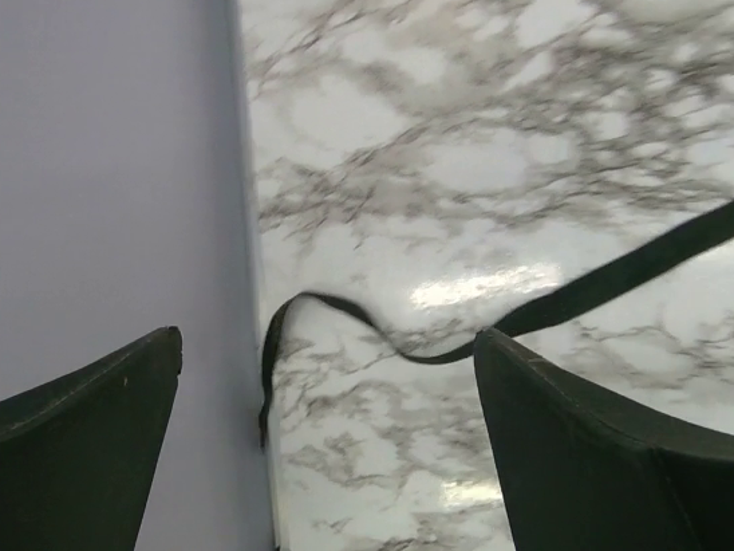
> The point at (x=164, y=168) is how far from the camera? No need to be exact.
~40cm
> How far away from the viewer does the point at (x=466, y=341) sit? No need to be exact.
~40cm
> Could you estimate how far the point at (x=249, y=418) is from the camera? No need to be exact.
~45cm
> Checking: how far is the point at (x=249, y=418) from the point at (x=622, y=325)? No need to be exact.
~31cm
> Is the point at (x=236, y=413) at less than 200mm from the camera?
No
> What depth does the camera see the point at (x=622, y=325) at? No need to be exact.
~37cm
